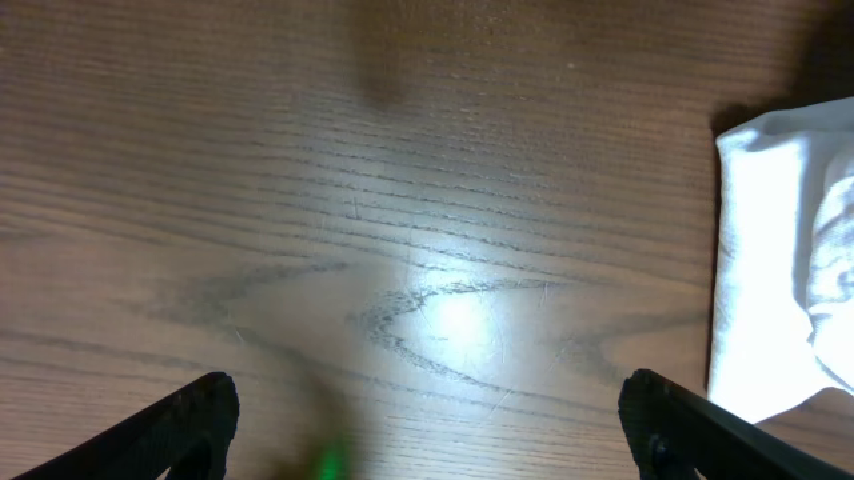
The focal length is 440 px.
For the next grasp on the fabric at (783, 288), shift left or shift right?

right

tcp to the fabric along the approach axis, how far
I need it in centimetres.

10.6

